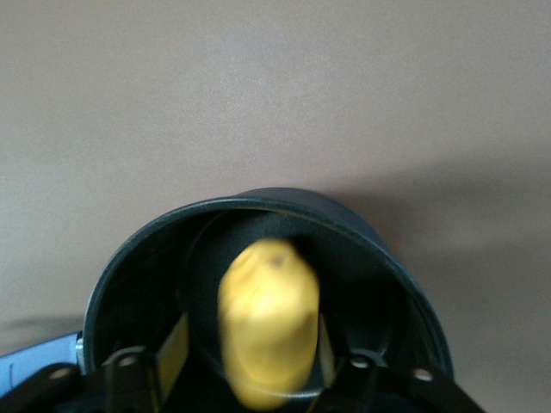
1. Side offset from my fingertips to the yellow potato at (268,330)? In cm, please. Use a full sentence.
The sideways correction needed to align the end effector with the yellow potato at (268,330) is 0.6 cm right.
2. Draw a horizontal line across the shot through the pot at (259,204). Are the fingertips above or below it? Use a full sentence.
In the shot, the fingertips are below the pot at (259,204).
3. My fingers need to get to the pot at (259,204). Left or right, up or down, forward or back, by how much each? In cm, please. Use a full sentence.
Along the gripper's own axes, the pot at (259,204) is offset from the fingertips by 0.4 cm right, 6.6 cm up and 3.5 cm back.
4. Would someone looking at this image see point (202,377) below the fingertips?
Yes.
